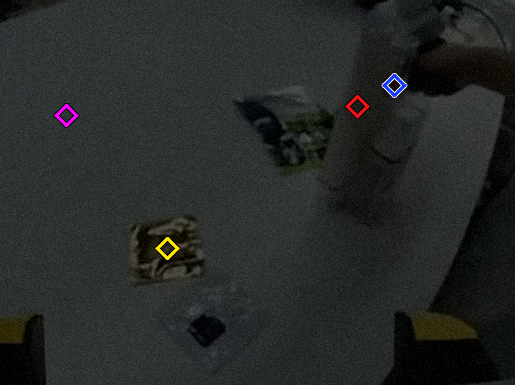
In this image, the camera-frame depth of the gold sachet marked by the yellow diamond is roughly 28.4 cm.
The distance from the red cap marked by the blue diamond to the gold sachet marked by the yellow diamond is 24.0 cm.
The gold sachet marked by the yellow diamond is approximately 6.3 cm in width.
